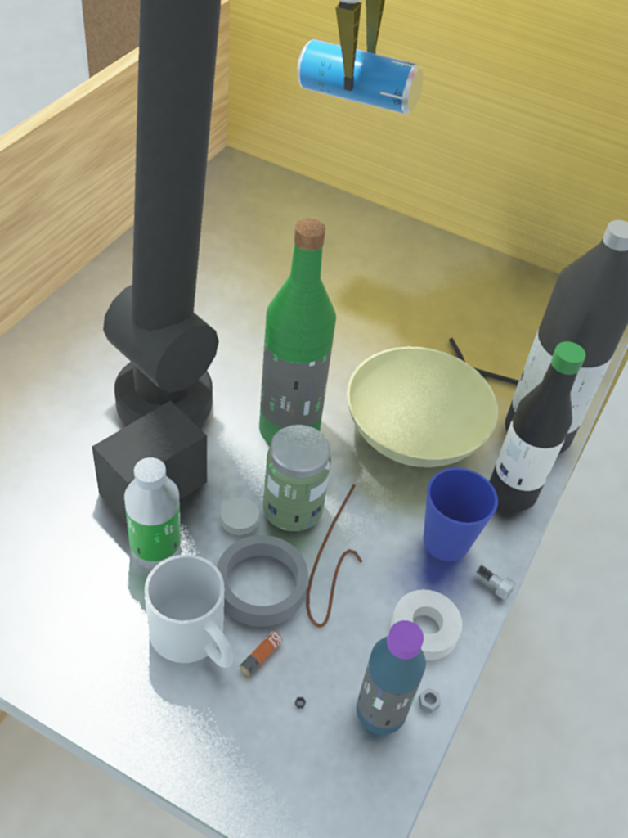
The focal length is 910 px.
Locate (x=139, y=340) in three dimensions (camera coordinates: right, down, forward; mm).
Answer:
(-192, -87, 1000)

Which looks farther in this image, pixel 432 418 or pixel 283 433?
pixel 432 418

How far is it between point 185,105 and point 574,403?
549 millimetres

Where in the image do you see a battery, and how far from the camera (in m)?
[261,653], 0.903 m

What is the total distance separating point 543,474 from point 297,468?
28.6 cm

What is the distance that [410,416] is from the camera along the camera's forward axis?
3.757 ft

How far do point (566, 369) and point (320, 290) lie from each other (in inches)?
10.29

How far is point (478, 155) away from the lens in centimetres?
130.5

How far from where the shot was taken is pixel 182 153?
0.848 meters

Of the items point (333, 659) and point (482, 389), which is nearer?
point (333, 659)

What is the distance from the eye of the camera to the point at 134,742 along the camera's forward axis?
84.8 cm

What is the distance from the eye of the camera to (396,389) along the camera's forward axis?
1.159 m

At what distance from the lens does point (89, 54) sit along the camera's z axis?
9.319ft

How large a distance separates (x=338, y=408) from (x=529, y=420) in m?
0.270

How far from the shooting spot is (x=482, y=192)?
4.404 ft

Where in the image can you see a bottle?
(582,321)

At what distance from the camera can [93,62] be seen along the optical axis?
2.854 meters

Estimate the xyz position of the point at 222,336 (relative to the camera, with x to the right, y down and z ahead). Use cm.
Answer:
(-12.2, -11.0, 121.6)

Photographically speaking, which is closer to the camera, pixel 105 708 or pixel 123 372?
pixel 105 708
